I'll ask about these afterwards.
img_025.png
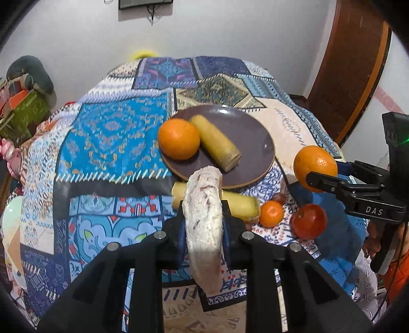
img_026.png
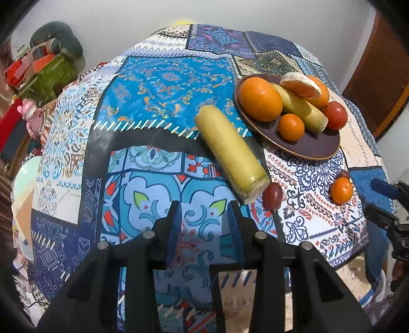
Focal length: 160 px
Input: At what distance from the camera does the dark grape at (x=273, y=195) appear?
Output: Approx. 13.8 cm.
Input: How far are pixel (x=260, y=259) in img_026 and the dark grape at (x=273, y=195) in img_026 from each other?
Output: Approx. 8.7 cm.
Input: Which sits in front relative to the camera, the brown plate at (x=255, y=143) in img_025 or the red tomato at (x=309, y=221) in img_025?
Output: The red tomato.
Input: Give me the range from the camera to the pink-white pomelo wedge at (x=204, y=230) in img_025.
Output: Approx. 8.3 cm.
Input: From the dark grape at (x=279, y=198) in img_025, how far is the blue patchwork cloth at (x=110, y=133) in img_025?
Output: Approx. 30.1 cm.
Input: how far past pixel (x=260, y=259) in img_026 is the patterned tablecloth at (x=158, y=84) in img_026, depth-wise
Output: Approx. 15.2 cm.
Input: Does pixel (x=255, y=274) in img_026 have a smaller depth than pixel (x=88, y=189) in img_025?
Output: Yep.
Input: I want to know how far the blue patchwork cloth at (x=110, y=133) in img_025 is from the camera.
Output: Approx. 25.1 cm.
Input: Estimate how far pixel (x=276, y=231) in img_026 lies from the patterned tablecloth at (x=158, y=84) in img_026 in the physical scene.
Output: Approx. 24.9 cm.
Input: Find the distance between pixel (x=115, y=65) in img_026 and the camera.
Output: Approx. 26.5 cm.
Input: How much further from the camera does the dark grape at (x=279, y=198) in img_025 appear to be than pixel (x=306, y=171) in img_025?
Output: Approx. 2.9 cm.
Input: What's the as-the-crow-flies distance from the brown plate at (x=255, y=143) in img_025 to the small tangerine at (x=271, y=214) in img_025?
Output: Approx. 14.0 cm.
